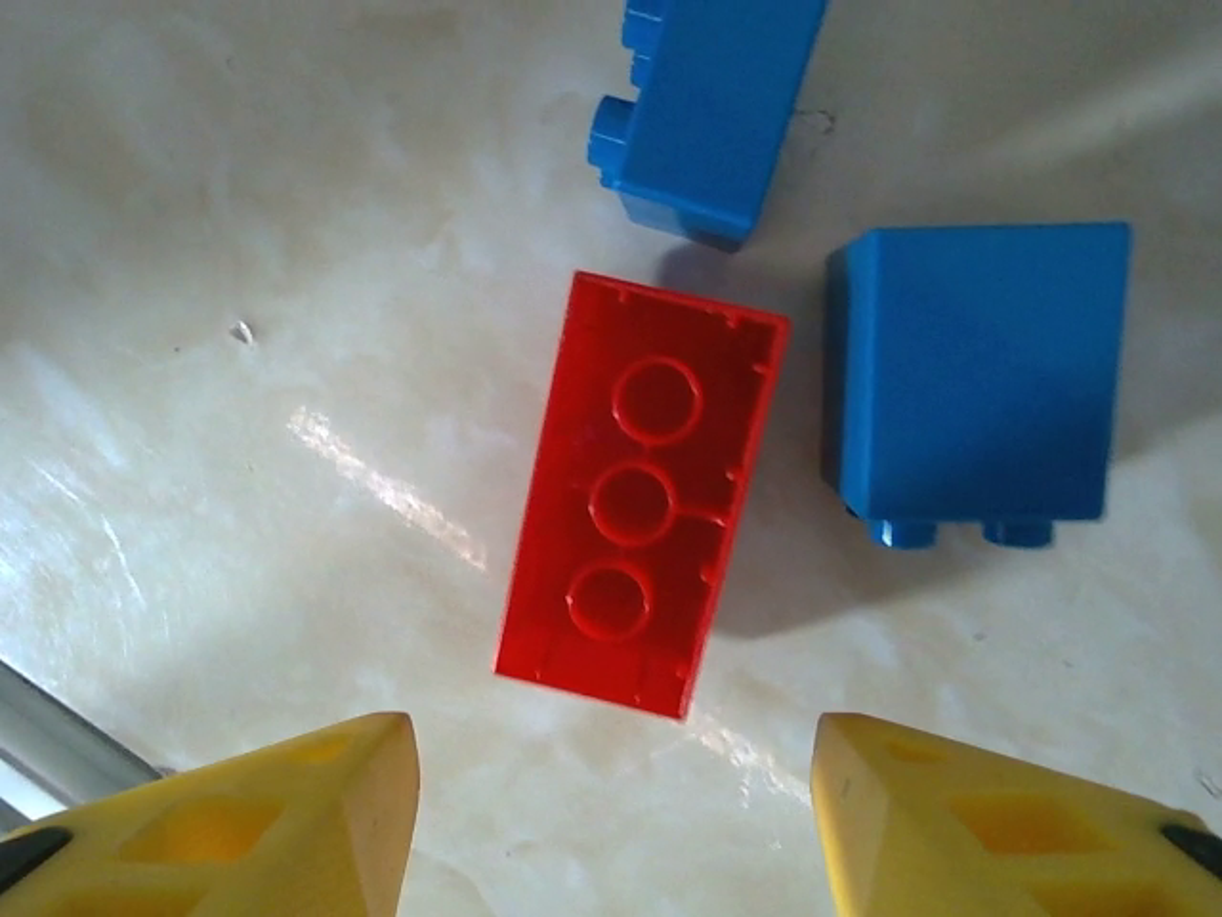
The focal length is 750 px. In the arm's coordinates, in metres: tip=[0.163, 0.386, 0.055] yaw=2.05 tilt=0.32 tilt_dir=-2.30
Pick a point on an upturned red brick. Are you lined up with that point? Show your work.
Upturned red brick: at (640, 495)
Going straight down, the gripper lands at: (633, 670)
Offset right in the picture ~ 0.002 m
Offset up in the picture ~ 0.028 m
Picture right, in the arm's axes = (cos(yaw), sin(yaw)) = (cos(2.05), sin(2.05)) = (-0.461, 0.887)
Picture up, in the arm's axes = (-sin(yaw), cos(yaw)) = (-0.887, -0.461)
Move = offset right * picture right + offset up * picture up = 0.002 * (-0.461, 0.887) + 0.028 * (-0.887, -0.461) = (-0.026, -0.011) m
New position = tip + move = (0.163, 0.386) + (-0.026, -0.011) = (0.137, 0.375) m
Distance to move = sqrt((-0.026)**2 + (-0.011)**2) = 0.028 m
Lined up (within 0.02 m)? 0.028 >= 0.02, so no
